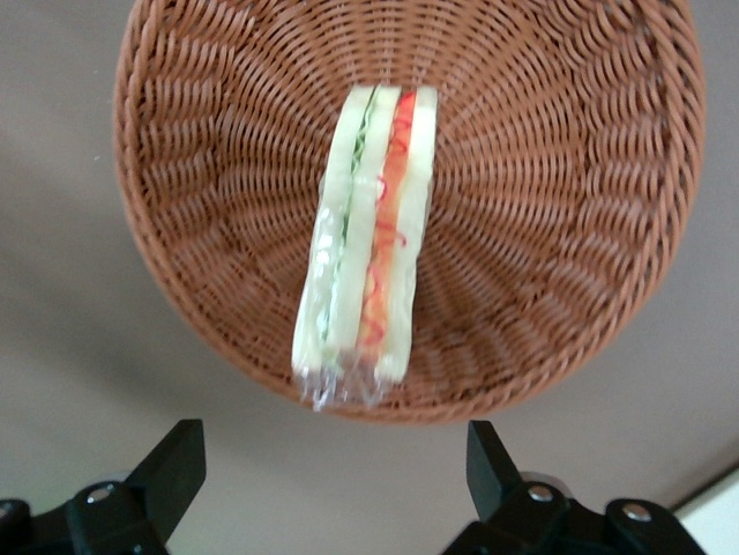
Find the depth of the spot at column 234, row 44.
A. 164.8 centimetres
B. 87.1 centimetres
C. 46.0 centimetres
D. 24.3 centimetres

D.

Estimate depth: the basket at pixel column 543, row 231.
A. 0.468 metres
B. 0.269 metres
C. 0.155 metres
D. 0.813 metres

B.

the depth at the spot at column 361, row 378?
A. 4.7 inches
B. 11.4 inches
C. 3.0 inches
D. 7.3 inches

D.

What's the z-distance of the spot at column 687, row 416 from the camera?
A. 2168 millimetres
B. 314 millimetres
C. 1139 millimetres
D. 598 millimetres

B.

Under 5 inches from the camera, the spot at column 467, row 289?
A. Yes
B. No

B.

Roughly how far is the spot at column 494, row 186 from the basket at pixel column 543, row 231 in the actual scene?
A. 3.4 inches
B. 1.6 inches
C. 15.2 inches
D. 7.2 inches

B.

